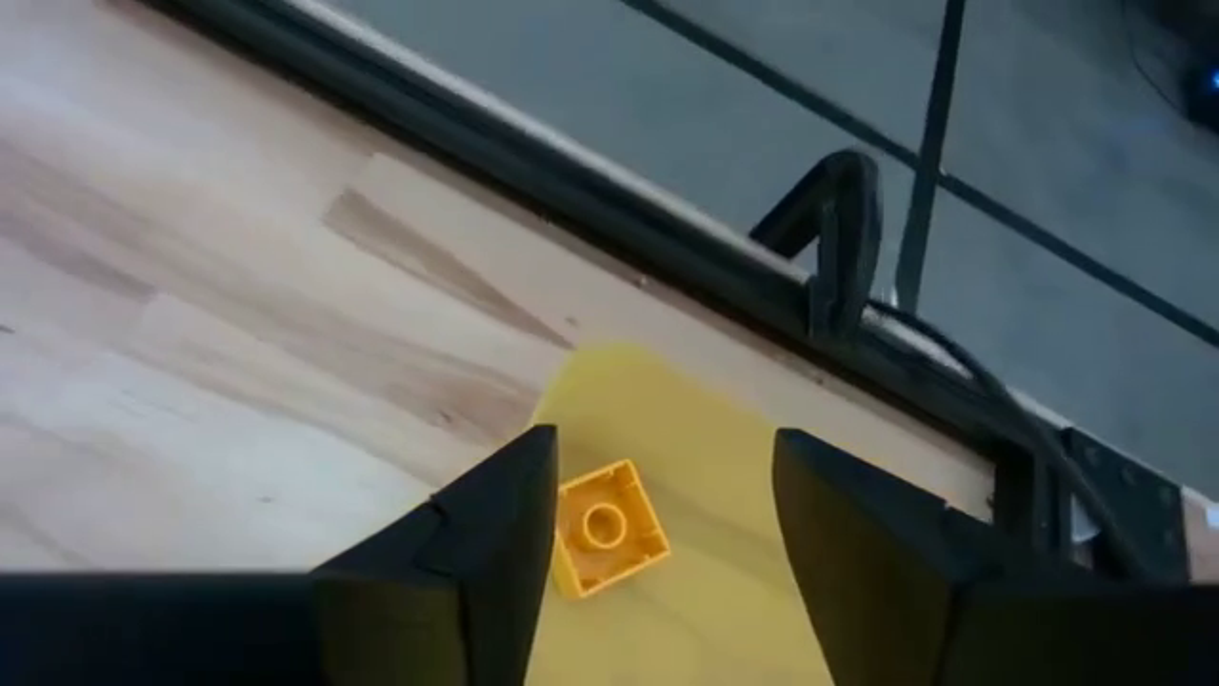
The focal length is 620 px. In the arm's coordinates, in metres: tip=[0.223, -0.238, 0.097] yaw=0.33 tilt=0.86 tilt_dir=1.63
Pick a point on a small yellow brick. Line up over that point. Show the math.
Small yellow brick: pixel (606, 528)
Going straight down, the gripper lands at: (543, 545)
Gap right in the picture: about 0.016 m
Gap up in the picture: about 0.003 m
Picture right, in the arm's axes = (cos(yaw), sin(yaw)) = (cos(0.33), sin(0.33)) = (0.946, 0.324)
Picture up, in the arm's axes = (-sin(yaw), cos(yaw)) = (-0.324, 0.946)
Move = gap right * picture right + gap up * picture up = 0.016 * (0.946, 0.324) + 0.003 * (-0.324, 0.946) = (0.014, 0.008) m
Target = tip + move = (0.223, -0.238) + (0.014, 0.008) = (0.237, -0.230) m
Length of the move = sqrt(0.014^2 + 0.008^2) = 0.016 m
Lined up before the move (within 0.02 m)? 0.016 < 0.02, so yes
